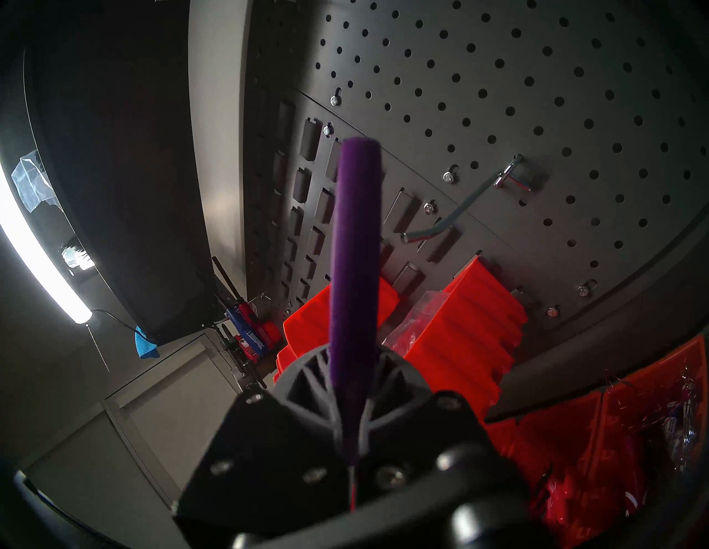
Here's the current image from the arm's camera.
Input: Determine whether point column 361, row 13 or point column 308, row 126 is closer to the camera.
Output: point column 361, row 13
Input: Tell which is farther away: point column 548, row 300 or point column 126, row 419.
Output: point column 126, row 419
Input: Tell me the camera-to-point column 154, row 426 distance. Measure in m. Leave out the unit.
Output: 1.922
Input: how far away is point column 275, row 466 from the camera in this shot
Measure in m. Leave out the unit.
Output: 0.057
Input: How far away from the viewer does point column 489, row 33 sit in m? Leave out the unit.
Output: 0.158
